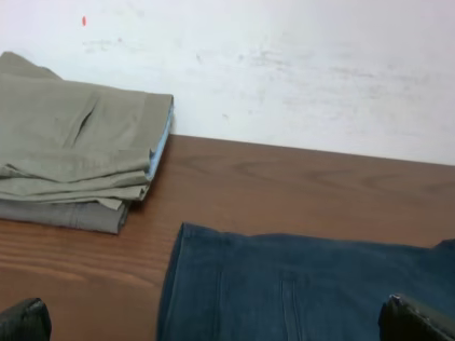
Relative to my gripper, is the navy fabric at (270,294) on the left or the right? Right
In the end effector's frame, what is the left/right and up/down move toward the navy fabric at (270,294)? Right: 2.0 inches, then down: 6.1 inches
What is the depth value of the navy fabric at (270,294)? 12.6 inches
